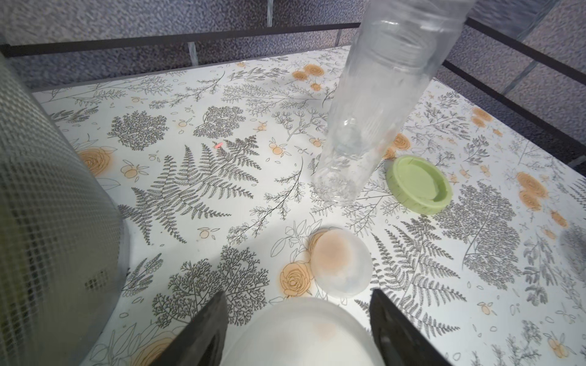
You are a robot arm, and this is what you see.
Would shifting the gripper to the left, as the camera sees it, shrink its sideways misalignment with the smaller frosted lid at <341, 263>?
no

If the robot's leftward approach in the camera view was meant to end in line with the pale green lid at <418, 183>, which error did it make, overshot or stopped short?
overshot

To separate the pale green lid at <418, 183> from the gripper, is it good advice to move the pale green lid at <418, 183> toward the camera image's right?
yes

Reading the image line by line, starting at the top like a page of text, which of the smaller frosted lid at <341, 263> or the pale green lid at <418, 183> comes later?
the smaller frosted lid

